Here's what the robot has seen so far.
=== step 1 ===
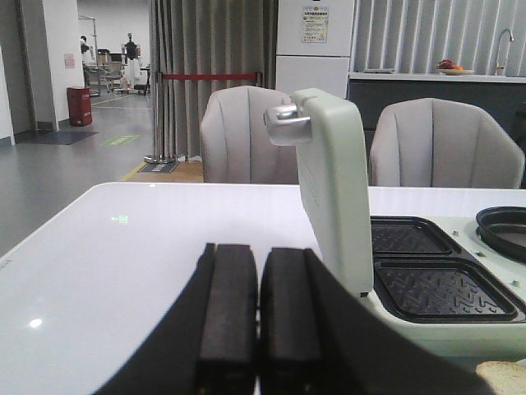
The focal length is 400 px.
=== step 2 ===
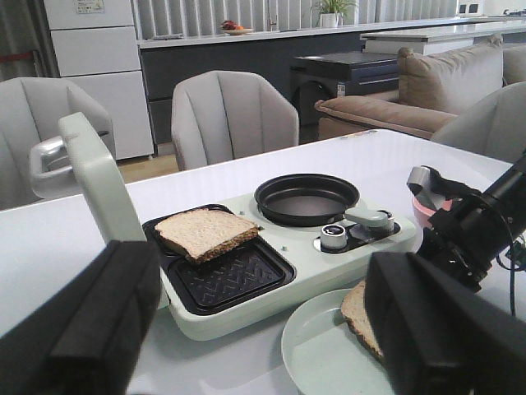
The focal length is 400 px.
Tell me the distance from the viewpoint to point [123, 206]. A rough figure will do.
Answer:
Relative to the camera, point [123, 206] sits at a depth of 33 cm.
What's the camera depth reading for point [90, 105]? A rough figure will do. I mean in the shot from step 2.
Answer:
The distance between the lens and point [90, 105] is 161 cm.
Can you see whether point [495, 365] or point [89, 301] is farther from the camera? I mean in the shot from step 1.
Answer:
Between point [495, 365] and point [89, 301], the greater distance from the camera belongs to point [89, 301].
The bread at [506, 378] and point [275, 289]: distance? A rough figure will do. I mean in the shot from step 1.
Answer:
The Euclidean distance from the bread at [506, 378] to point [275, 289] measures 35 cm.
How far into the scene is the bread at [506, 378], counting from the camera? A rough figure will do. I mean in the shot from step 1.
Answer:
As far as I can tell, the bread at [506, 378] is 34 cm from the camera.
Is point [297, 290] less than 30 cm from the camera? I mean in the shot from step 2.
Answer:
No
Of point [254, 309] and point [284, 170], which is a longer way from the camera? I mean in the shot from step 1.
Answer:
Of point [254, 309] and point [284, 170], the one farther from the camera is point [284, 170].
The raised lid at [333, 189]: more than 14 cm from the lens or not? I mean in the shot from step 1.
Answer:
Yes
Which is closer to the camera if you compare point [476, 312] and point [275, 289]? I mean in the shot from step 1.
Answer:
Out of point [476, 312] and point [275, 289], closest to the camera is point [275, 289].
